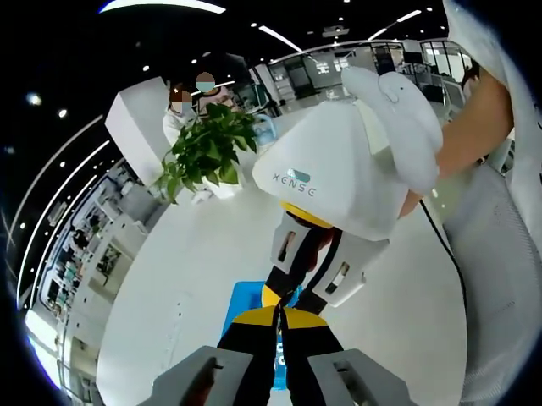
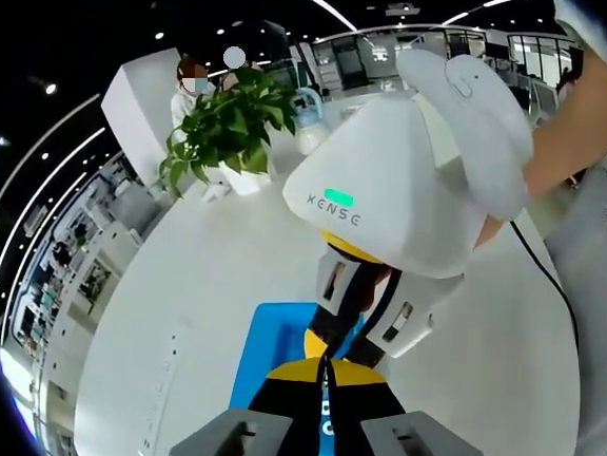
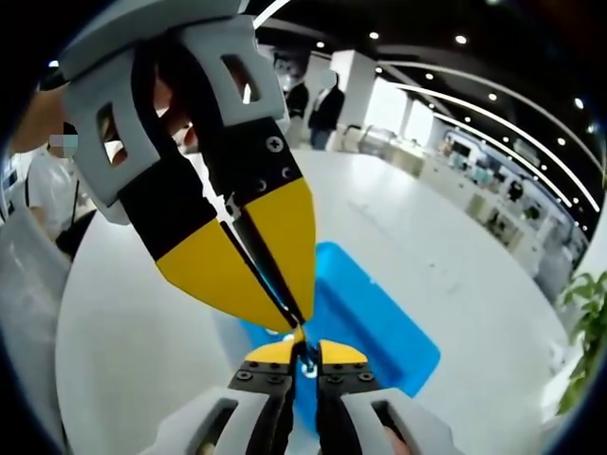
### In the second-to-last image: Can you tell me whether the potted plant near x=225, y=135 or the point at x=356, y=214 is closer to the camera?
point at x=356, y=214

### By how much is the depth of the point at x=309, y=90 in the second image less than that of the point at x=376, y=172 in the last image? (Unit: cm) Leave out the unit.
20.6

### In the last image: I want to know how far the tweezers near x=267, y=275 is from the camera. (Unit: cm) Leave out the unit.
6.8

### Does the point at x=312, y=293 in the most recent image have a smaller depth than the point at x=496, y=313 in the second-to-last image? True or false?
True

